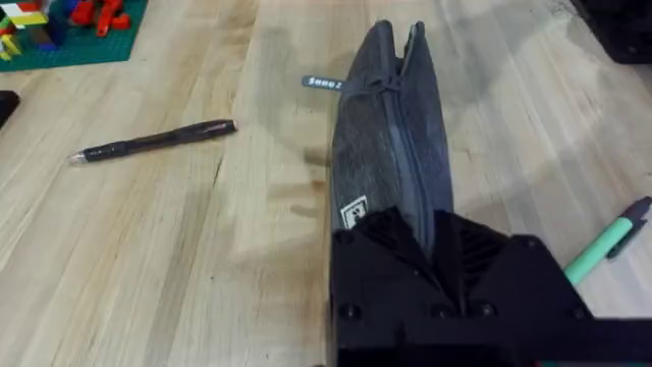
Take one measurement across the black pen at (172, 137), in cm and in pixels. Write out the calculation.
Physical size ≈ 14.5 cm
Edges: (70, 158), (235, 125)
Size in the image = sqrt((235 - 70)^2 + (158 - 125)^2) = 168 px
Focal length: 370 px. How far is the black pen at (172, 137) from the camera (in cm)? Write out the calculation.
Depth = focal length * physical size / size in the image = 370 * 14.5 / 168 = 31.9 cm
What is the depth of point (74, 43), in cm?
42.0
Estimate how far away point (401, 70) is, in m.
0.22
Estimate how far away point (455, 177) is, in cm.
29.8
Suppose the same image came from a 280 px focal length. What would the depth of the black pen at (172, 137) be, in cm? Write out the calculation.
Depth = focal length * physical size / size in the image = 280 * 14.5 / 168 = 24.2 cm
